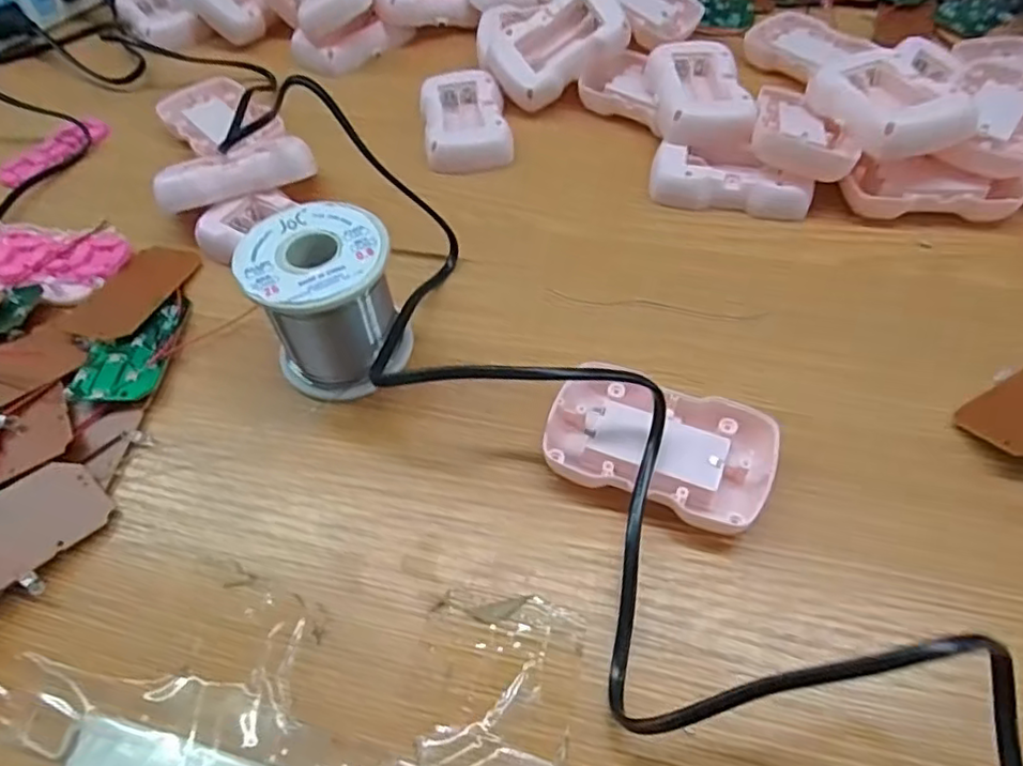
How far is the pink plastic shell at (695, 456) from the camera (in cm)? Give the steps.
Endpoints: (550, 408), (774, 482)
Physical size ~ 9.6 cm
Apparent size = sqrt((774 - 550)**2 + (482 - 408)**2) = 236 px
Focal length ~ 660 px
Depth = focal length * physical size / apparent size = 660 * 9.6 / 236 = 26.8 cm
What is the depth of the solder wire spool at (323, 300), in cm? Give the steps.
Endpoints: (318, 200), (318, 399)
Physical size ~ 8.9 cm
Apparent size = 399 - 200 = 199 px
Depth = focal length * physical size / apparent size = 660 * 8.9 / 199 = 29.5 cm
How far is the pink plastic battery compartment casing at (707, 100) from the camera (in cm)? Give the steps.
Endpoints: (652, 99), (754, 99)
Physical size ~ 6.0 cm
Apparent size = 754 - 652 = 102 px
Depth = focal length * physical size / apparent size = 660 * 6.0 / 102 = 38.8 cm
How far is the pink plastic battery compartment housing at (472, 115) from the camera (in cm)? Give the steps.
Endpoints: (466, 69), (466, 173)
Physical size ~ 6.5 cm
Apparent size = 173 - 69 = 104 px
Depth = focal length * physical size / apparent size = 660 * 6.5 / 104 = 41.2 cm
